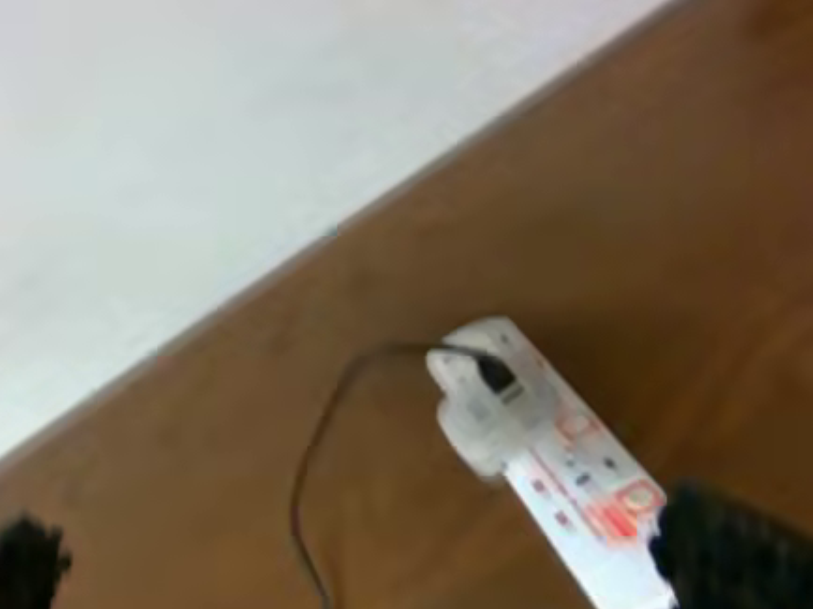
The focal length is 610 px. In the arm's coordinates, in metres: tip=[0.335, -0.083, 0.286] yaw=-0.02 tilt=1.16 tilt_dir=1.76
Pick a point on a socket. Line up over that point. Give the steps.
Socket: pixel (572, 476)
Going straight down, the gripper lands: below the image
Offset right in the image ≈ 0.026 m
Offset up in the image ≈ 0.121 m
Image right, in the arm's axes = (cos(yaw), sin(yaw)) = (cos(-0.02), sin(-0.02)) = (1.000, -0.020)
Image up, in the arm's axes = (-sin(yaw), cos(yaw)) = (0.020, 1.000)
Move = offset right × image right + offset up × image up = 0.026 × (1.000, -0.020) + 0.121 × (0.020, 1.000) = (0.028, 0.120) m
Goal = tip + move = (0.335, -0.083) + (0.028, 0.120) = (0.363, 0.037) m
Length of the move = √(0.028² + 0.120²) = 0.123 m
Already lined up (within 0.02 m)? 0.123 ≥ 0.02, so no
